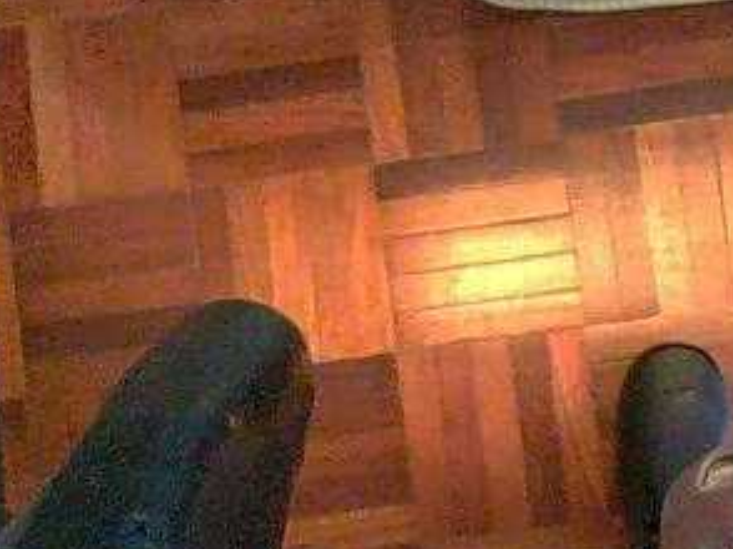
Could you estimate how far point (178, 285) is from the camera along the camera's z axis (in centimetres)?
68.1

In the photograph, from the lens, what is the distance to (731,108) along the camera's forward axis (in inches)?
24.27

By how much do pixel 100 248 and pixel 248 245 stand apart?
0.097 m

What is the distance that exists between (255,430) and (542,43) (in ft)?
1.946

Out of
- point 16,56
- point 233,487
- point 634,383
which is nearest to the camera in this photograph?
point 233,487

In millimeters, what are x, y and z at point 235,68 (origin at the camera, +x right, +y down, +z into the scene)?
(-82, -133, 682)

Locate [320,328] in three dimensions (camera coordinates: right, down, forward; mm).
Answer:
(-28, 35, 661)

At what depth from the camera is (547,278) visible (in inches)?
24.92

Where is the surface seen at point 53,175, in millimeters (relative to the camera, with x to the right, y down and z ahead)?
(-200, -64, 702)

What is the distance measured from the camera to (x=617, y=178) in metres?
0.629

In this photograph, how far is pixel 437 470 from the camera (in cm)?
64.2

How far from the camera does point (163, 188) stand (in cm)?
68.8

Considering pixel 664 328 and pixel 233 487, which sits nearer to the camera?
pixel 233 487

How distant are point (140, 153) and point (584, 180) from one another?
28.8 cm

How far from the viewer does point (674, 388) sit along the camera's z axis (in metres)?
0.582

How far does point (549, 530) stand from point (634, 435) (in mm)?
87

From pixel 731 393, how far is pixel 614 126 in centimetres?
18.4

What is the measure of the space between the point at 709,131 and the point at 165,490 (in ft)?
1.977

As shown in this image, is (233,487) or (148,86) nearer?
(233,487)

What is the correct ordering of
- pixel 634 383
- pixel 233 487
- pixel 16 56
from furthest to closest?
pixel 16 56 → pixel 634 383 → pixel 233 487

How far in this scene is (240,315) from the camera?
9.6 cm

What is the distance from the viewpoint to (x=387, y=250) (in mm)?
655
